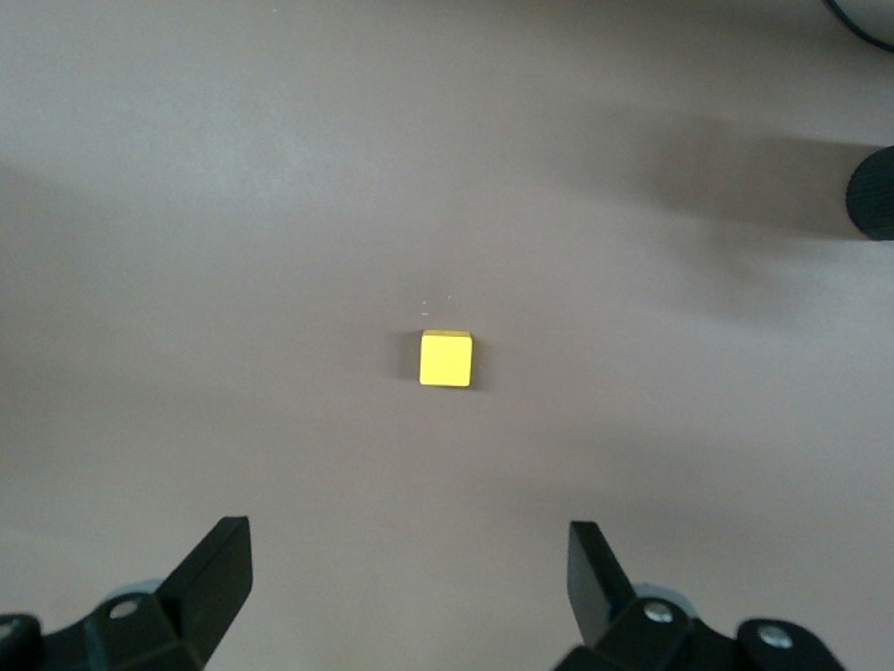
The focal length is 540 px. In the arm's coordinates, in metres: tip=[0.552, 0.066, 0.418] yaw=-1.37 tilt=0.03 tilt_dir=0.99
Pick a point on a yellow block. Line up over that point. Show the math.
Yellow block: pixel (444, 362)
Going straight down, the gripper lands at: (443, 361)
Gap right in the image ≈ 0.002 m
Gap up in the image ≈ -0.001 m
Image right, in the arm's axes = (cos(yaw), sin(yaw)) = (cos(-1.37), sin(-1.37)) = (0.199, -0.980)
Image up, in the arm's axes = (-sin(yaw), cos(yaw)) = (0.980, 0.199)
Move = gap right × image right + gap up × image up = 0.002 × (0.199, -0.980) + (-0.001) × (0.980, 0.199) = (-0.001, -0.002) m
Goal = tip + move = (0.552, 0.066) + (-0.001, -0.002) = (0.551, 0.064) m
Distance to move = √((-0.001)² + (-0.002)²) = 0.002 m
Already lined up (within 0.02 m)? 0.002 < 0.02, so yes
